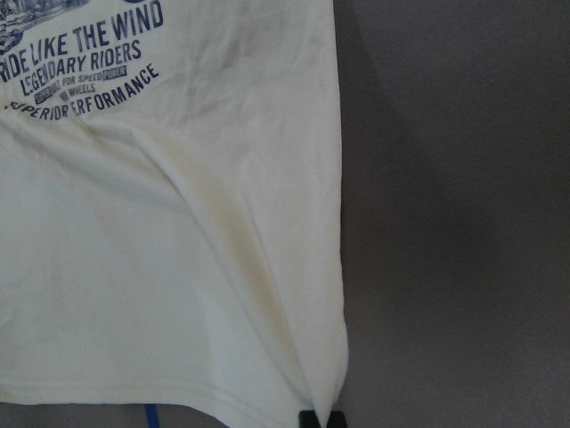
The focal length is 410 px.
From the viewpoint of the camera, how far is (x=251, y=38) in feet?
0.836

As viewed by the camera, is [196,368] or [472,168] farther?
[196,368]

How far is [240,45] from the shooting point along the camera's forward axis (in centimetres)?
25.7

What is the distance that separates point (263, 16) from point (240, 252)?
14.4 cm

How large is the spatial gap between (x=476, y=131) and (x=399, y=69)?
2.16 inches

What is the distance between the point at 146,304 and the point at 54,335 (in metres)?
0.093

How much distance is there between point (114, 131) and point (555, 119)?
269mm

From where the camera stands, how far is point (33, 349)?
0.327 metres

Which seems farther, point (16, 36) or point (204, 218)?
point (16, 36)

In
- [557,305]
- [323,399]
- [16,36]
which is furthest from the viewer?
[16,36]

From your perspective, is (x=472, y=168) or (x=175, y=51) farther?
(x=175, y=51)

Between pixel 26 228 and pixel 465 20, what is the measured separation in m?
0.340

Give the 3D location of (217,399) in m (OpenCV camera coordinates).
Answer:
(-0.043, 0.119, 0.262)

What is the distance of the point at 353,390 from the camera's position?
0.255 metres

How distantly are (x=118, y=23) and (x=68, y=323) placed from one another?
225 millimetres

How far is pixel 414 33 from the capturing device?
22.8 centimetres

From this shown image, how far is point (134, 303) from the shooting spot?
0.969ft

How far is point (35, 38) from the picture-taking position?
30.8 centimetres

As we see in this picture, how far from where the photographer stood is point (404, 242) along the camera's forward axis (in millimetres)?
239

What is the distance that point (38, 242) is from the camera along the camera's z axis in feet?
1.057

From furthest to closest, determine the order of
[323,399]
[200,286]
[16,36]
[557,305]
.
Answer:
[16,36]
[200,286]
[557,305]
[323,399]

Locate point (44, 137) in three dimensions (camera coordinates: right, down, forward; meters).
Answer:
(-0.182, -0.056, 0.309)

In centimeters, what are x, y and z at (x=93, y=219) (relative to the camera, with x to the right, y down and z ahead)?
(-14.0, 0.5, 30.0)
